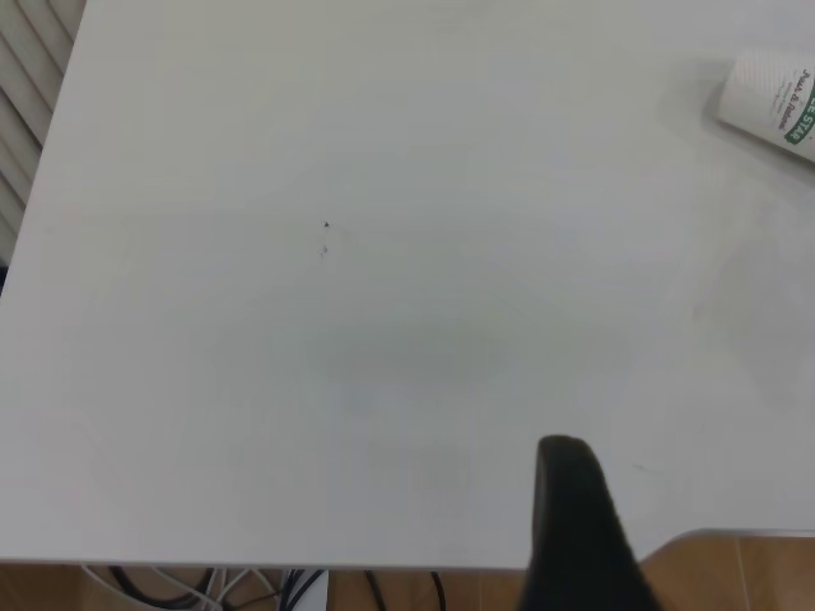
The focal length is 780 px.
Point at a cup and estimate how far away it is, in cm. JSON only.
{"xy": [771, 103], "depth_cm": 51.8}
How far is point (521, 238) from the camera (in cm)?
55.3
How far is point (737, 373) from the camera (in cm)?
50.6
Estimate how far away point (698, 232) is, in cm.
55.2
